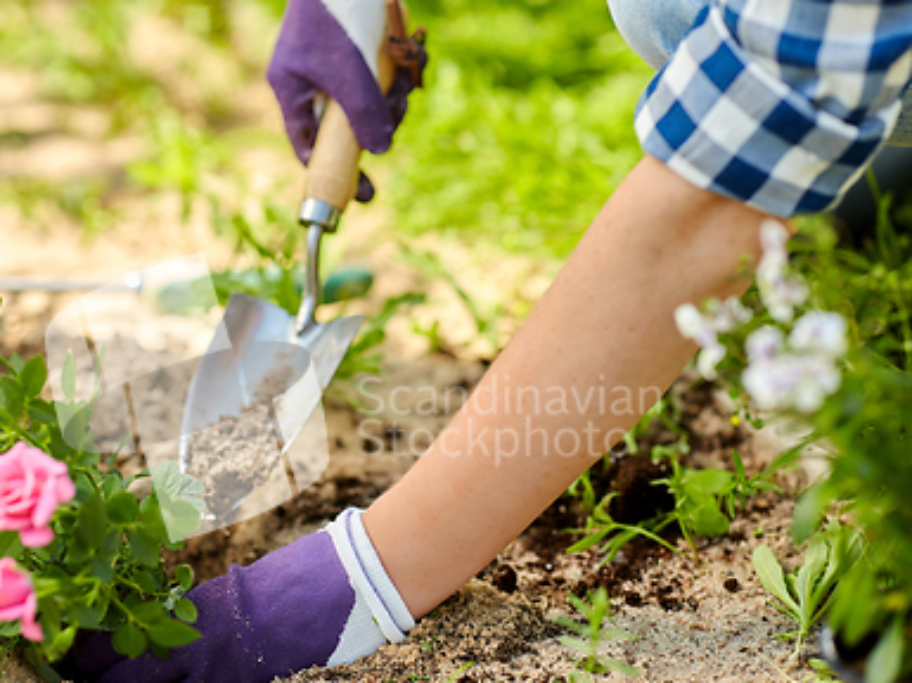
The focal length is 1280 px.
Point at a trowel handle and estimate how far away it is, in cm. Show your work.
Pixel: (330, 186)
Endpoints: (297, 333), (387, 36)
Apparent span = √((387 − 297)² + (333 − 36)²) = 310 px
True span ≈ 16.7 cm
Distance = focal length × true span / apparent span = 1280 × 16.7 / 310 = 69.0 cm
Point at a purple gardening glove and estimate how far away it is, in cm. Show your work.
Pixel: (261, 624)
Endpoints: (67, 677), (384, 577)
Apparent span = √((384 − 67)² + (677 − 577)²) = 332 px
True span ≈ 15.1 cm
Distance = focal length × true span / apparent span = 1280 × 15.1 / 332 = 58.2 cm
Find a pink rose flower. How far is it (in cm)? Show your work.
Pixel: (24, 494)
Endpoints: (10, 530), (36, 449)
Apparent span = √((36 − 10)² + (530 − 449)²) = 85 px
True span ≈ 3.0 cm
Distance = focal length × true span / apparent span = 1280 × 3.0 / 85 = 45.2 cm
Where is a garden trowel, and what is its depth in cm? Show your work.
Pixel: (271, 330)
Endpoints: (219, 515), (384, 55)
Apparent span = √((384 − 219)² + (515 − 55)²) = 489 px
True span ≈ 26.6 cm
Distance = focal length × true span / apparent span = 1280 × 26.6 / 489 = 69.6 cm
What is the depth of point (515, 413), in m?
0.53
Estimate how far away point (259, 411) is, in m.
0.67
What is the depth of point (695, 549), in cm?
62.5
